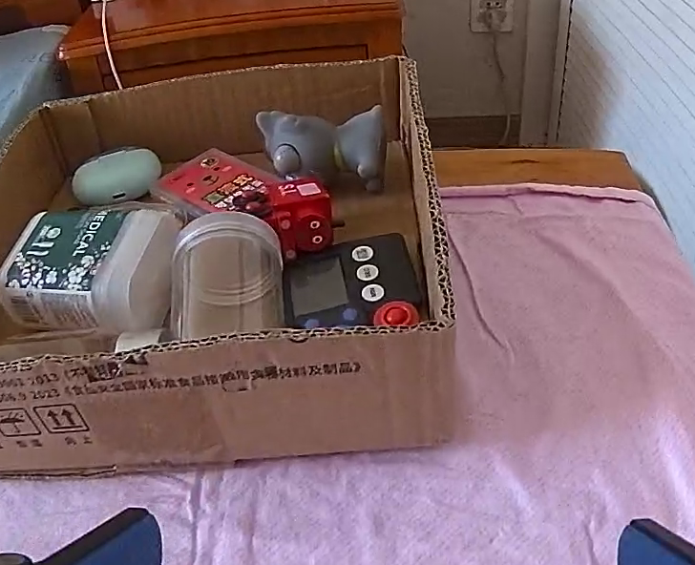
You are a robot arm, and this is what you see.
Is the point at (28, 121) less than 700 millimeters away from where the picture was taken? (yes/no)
yes

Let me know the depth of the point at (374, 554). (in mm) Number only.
269

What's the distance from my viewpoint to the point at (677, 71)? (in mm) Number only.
810

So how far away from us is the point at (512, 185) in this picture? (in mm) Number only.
452

